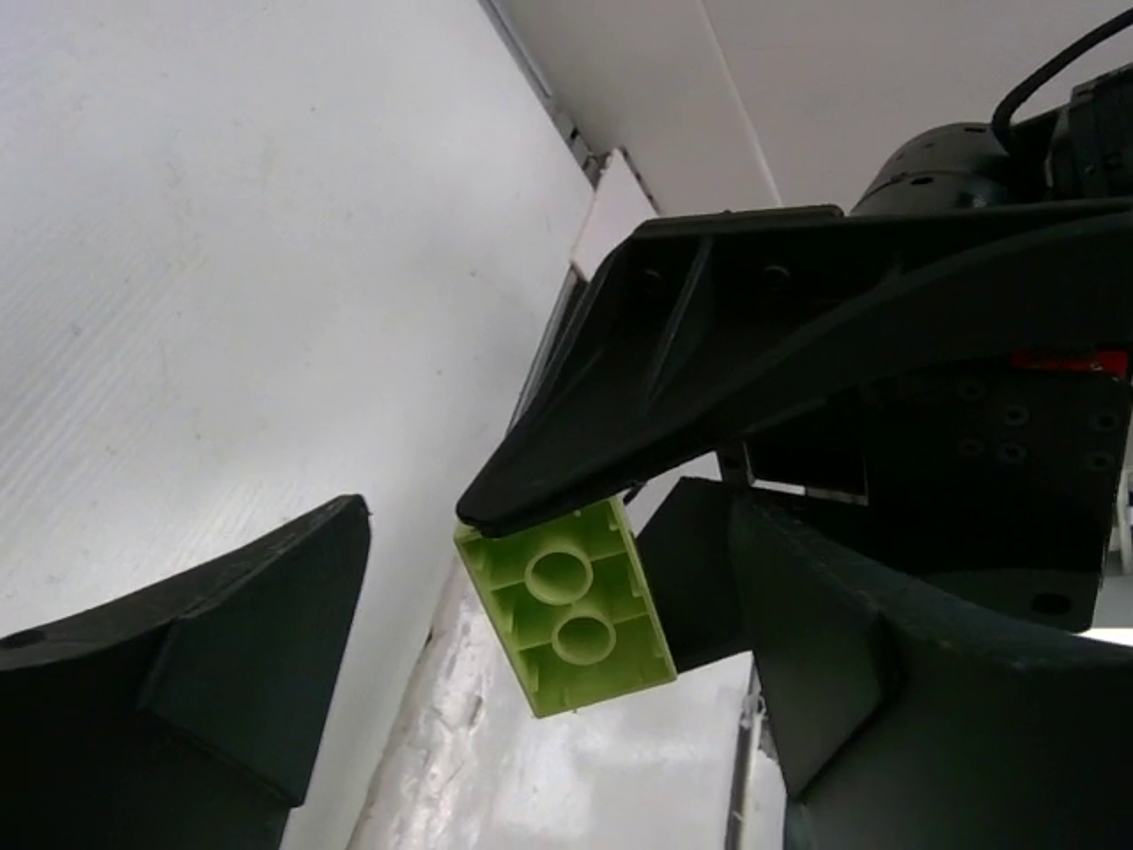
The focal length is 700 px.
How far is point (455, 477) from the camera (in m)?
0.452
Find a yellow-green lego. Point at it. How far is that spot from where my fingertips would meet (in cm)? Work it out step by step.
Where the fingertips would meet: at (544, 510), depth ≈ 14.9 cm
Yellow-green lego: at (560, 585), depth ≈ 14.0 cm
Forward = object depth - fingertip depth = 14.0 - 14.9 = -0.9 cm
Right of the fingertips ≈ 0.4 cm
Down from the fingertips ≈ 1.4 cm
Distance = √(forward² + right² + down²) = √((-0.9)² + 0.4² + 1.4²) = 1.7 cm
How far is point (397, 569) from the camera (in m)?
0.400
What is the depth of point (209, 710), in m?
0.087
